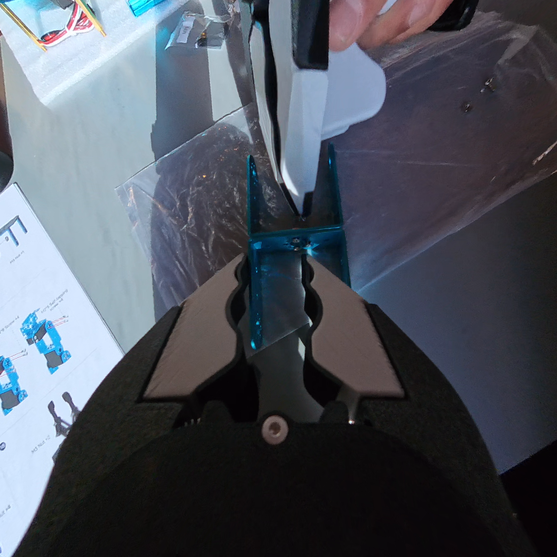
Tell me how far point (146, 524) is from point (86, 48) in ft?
1.249

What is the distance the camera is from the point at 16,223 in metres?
0.205

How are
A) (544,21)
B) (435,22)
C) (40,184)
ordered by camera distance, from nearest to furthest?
(435,22)
(544,21)
(40,184)

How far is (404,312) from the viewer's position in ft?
0.459

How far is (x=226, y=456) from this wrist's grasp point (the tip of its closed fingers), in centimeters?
11.7

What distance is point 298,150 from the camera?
0.115 m

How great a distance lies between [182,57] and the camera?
0.219m

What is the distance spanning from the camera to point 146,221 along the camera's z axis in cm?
18.5

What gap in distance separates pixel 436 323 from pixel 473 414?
49 millimetres

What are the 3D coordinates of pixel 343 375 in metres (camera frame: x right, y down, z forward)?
(0.019, 0.028, 0.067)

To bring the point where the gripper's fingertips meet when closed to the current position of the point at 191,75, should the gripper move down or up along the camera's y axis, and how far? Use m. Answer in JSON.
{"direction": "up", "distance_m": 0.169}

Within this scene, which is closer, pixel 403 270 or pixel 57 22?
pixel 403 270

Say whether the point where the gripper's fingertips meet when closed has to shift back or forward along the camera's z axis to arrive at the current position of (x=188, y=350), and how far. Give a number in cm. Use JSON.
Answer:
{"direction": "back", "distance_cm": 7.8}

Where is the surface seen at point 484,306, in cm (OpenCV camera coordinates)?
(11.8, 1.6, 13.4)

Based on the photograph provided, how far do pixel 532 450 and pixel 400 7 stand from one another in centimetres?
23.5

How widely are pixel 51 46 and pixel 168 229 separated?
0.871ft

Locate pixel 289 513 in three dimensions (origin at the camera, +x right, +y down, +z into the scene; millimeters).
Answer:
(2, 41, 41)

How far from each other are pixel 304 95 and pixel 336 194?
56mm

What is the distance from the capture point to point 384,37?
0.133 metres

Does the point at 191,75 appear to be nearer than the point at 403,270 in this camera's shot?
No

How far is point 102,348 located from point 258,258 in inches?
5.07

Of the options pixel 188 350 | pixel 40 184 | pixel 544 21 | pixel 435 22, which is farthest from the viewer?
pixel 40 184

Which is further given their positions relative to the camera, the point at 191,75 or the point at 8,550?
the point at 191,75

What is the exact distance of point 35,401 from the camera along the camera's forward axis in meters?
0.164

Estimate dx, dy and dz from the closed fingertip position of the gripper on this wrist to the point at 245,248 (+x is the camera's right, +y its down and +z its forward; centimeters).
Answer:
(-2.4, -0.7, 1.3)

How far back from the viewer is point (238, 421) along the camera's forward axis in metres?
0.141

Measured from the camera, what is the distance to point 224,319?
0.282ft
